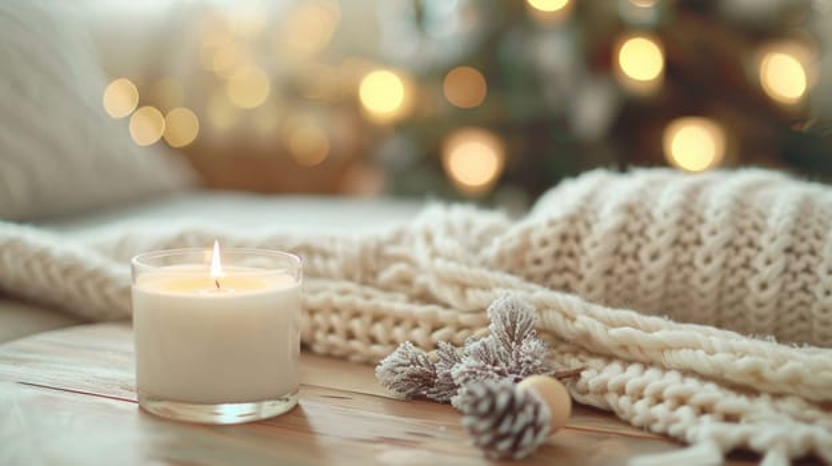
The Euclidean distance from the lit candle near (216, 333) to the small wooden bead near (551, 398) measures 15.5cm.
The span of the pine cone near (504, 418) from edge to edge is 3.0cm.
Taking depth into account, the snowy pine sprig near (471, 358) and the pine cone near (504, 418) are 6.4cm apart.
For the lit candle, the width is 8.3cm.
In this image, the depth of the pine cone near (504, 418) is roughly 54.6cm.
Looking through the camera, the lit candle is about 59.1cm away.
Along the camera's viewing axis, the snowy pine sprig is 60.6cm out.
